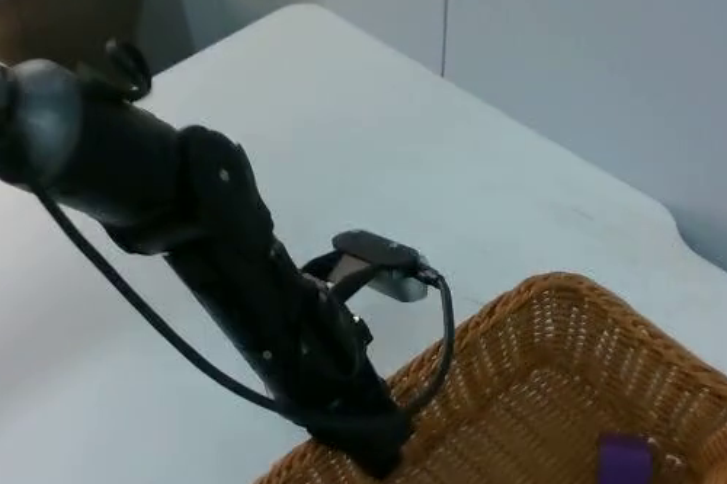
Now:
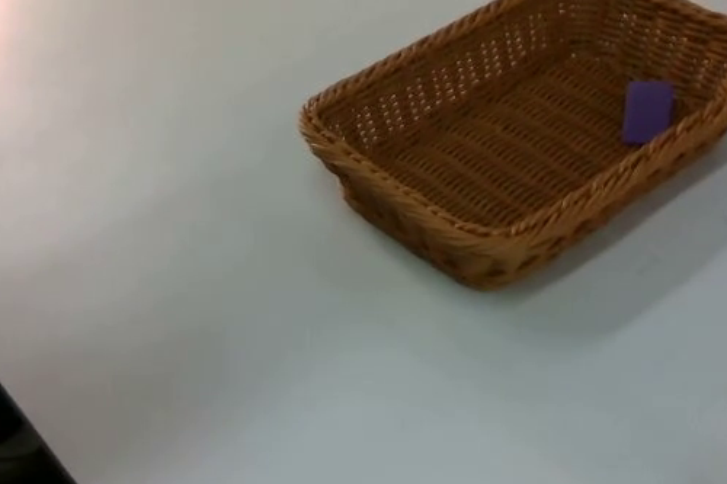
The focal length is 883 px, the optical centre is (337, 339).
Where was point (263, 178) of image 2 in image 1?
out of view
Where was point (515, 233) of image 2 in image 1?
out of view
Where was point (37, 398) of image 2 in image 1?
out of view
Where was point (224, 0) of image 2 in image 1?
hidden
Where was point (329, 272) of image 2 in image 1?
out of view
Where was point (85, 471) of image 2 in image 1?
out of view
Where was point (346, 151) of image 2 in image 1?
out of view
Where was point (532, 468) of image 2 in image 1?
out of view
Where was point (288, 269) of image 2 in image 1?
out of view
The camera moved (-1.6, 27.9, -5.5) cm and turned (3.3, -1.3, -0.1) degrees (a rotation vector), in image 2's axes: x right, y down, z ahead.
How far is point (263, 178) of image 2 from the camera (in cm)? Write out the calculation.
In image 1: out of view, so can't triangulate
Depth ≈ 64.5 cm
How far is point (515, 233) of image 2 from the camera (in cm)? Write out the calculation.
In image 1: out of view, so can't triangulate
Depth ≈ 49.8 cm
